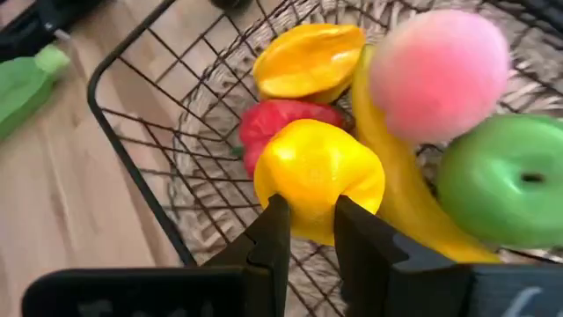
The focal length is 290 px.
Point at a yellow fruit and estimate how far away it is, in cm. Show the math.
Location: (305, 64)
Edge pixels: (305, 97), (311, 25)
Span in pixels = √((311 - 305)² + (97 - 25)²) = 72 px
True span ≈ 5.4 cm
Distance from the camera = focal length · true span / span in pixels = 290 · 5.4 / 72 = 21.8 cm
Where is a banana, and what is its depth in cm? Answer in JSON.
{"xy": [411, 211], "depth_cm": 15.9}
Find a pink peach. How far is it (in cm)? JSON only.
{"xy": [441, 64], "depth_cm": 13.4}
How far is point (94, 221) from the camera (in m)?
0.310
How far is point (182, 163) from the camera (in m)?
0.293
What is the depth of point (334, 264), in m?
0.221
